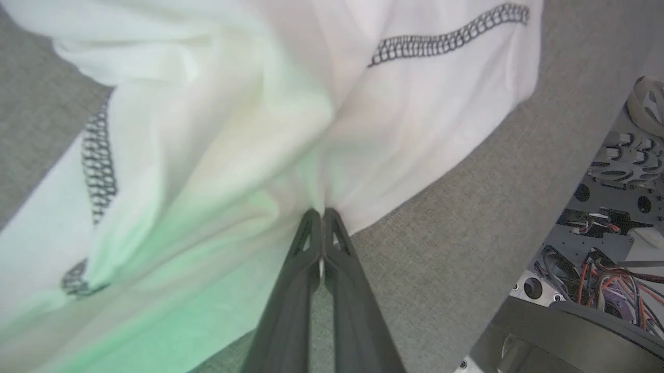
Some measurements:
I want to know how far point (53, 132) is from the camera.
Answer:
0.078 meters.
Is point (73, 124) in excess of 0.14 meters from the lens?
Answer:
Nope.
Report the depth value at point (57, 157).
Answer:
0.078 meters.
What's the straight distance from point (53, 132) over to point (57, 157)?
Answer:
0.008 meters.
What distance separates point (94, 92) from the camera?
Answer:
0.079 meters.
what's the real distance point (94, 92) to point (73, 124)
Answer:
0.012 meters.
